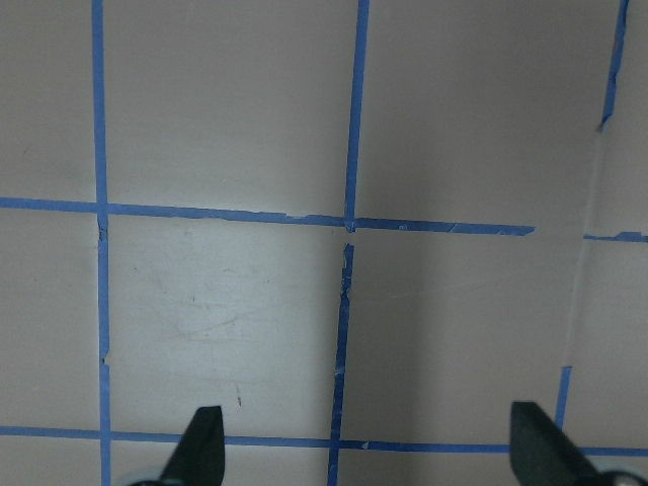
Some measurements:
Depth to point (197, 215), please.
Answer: Around 46 centimeters
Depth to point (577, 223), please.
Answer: Around 47 centimeters
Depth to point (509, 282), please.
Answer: Around 48 centimeters
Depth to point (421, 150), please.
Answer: Around 46 centimeters
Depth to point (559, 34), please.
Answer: Around 44 centimeters
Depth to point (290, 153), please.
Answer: Around 45 centimeters
